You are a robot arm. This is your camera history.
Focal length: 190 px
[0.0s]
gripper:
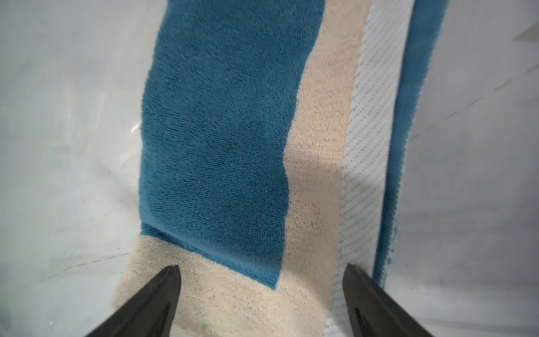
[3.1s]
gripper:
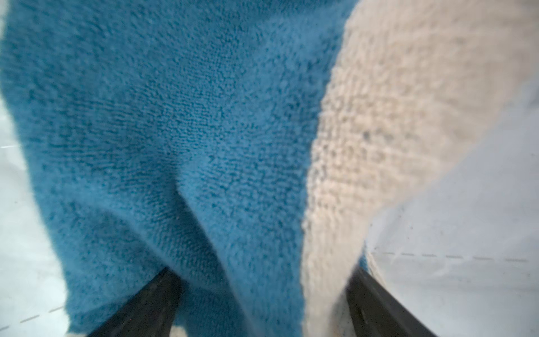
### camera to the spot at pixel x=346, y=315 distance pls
9.4 cm

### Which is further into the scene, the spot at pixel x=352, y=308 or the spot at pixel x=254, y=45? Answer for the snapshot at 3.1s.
the spot at pixel x=352, y=308

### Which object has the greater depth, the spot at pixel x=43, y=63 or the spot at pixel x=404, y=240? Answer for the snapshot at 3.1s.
the spot at pixel x=404, y=240

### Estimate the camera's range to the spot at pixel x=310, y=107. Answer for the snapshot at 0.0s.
10.4 cm

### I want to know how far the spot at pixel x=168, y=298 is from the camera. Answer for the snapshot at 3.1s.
8.4 cm

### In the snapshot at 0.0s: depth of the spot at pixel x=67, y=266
21.0 cm

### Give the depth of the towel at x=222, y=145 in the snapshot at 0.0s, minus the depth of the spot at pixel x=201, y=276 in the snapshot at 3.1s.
2.9 cm

